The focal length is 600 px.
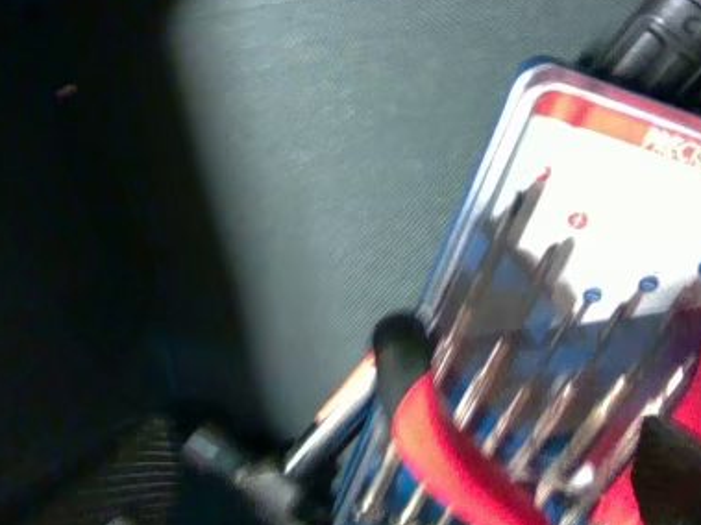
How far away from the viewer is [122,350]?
7.10 inches

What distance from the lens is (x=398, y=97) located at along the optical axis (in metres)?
0.131

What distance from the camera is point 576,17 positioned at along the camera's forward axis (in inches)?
4.43

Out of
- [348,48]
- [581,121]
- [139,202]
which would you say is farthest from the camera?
[139,202]

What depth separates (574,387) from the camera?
133 mm

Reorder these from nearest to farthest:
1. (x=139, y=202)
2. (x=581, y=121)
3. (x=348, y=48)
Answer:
1. (x=581, y=121)
2. (x=348, y=48)
3. (x=139, y=202)

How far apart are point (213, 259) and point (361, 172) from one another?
51 mm

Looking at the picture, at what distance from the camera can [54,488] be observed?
72mm

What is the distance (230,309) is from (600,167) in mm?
107

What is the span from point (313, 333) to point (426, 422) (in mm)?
56

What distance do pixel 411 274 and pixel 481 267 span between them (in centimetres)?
2.7

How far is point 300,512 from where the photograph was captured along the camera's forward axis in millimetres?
189

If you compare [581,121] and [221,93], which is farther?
[221,93]

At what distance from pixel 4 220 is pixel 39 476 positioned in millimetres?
62

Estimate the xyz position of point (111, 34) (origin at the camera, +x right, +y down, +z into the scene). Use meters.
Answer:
(-0.056, -0.054, 0.144)

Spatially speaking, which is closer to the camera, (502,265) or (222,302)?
(502,265)

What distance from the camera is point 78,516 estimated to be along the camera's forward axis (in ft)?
0.239

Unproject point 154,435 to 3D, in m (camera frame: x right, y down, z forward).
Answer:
(-0.029, 0.026, 0.094)

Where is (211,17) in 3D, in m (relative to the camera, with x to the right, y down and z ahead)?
(-0.031, -0.055, 0.135)

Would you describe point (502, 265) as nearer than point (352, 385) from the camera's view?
Yes

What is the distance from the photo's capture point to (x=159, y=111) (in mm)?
150

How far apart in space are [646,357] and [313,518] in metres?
0.117

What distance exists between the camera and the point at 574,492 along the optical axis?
0.145m
